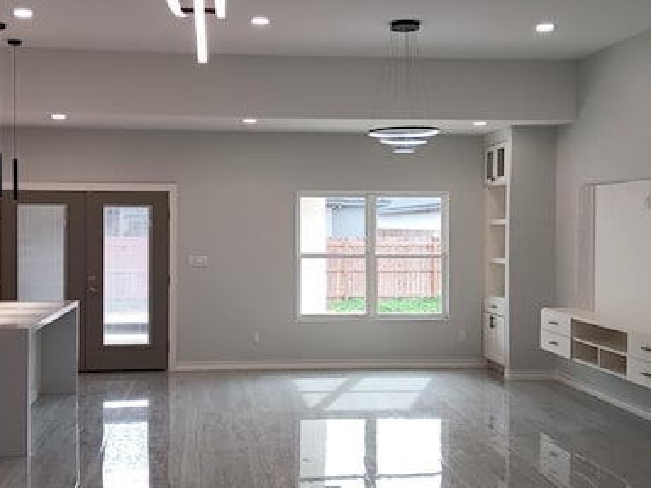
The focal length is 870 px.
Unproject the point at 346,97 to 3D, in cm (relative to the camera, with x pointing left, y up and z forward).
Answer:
(-20, 137, 813)

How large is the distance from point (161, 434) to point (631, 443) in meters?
3.38

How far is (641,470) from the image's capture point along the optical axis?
5.53 meters

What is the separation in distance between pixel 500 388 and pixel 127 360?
387 centimetres

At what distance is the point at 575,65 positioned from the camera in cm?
839

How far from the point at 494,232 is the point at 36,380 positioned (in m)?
5.06

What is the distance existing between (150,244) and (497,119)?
3.83m

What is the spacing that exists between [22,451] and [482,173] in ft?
19.2

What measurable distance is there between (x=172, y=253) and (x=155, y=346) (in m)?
1.01

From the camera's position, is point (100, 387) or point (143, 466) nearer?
point (143, 466)

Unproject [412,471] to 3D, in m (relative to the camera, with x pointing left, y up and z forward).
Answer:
(-0.53, -1.40, 5.34)

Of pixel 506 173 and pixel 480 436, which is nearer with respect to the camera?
pixel 480 436

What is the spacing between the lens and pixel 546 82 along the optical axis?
8.37 m

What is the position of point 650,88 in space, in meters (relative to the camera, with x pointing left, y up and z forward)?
(-2.62, 1.25, 7.09)

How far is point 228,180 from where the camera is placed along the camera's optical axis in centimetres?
930

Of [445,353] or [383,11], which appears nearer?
[383,11]

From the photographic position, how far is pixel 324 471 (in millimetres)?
5322

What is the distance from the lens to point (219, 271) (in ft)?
30.5

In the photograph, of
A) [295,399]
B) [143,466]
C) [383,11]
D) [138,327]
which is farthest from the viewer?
[138,327]

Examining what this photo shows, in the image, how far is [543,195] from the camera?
8884 millimetres

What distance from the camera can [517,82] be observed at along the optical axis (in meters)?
8.32

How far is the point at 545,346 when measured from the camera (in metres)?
8.32

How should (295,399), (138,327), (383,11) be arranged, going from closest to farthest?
(383,11), (295,399), (138,327)
